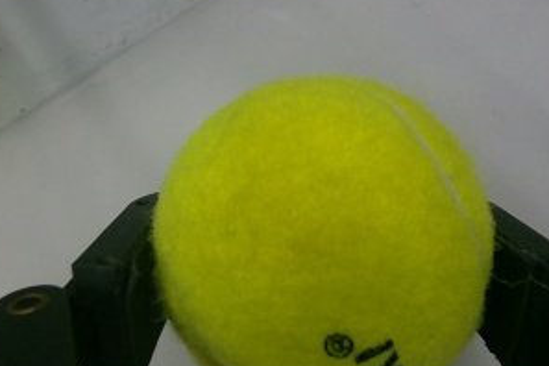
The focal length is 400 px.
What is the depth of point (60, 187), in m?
0.14
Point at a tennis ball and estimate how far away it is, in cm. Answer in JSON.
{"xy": [322, 222], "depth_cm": 6.0}
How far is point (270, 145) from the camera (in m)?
0.06
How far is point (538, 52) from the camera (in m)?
0.14
